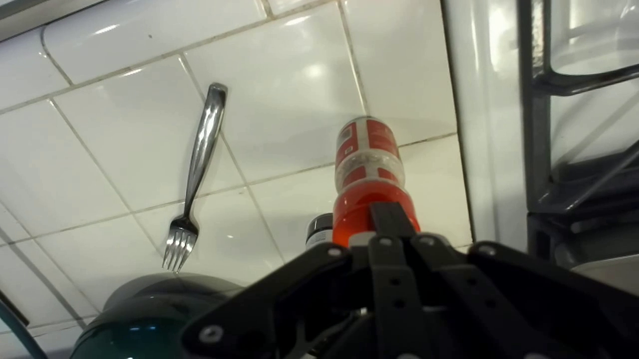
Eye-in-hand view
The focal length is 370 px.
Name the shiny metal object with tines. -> a fork
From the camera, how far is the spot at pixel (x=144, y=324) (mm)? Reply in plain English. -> I'd estimate 329 millimeters.
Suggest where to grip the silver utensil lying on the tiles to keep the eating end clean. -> by its handle
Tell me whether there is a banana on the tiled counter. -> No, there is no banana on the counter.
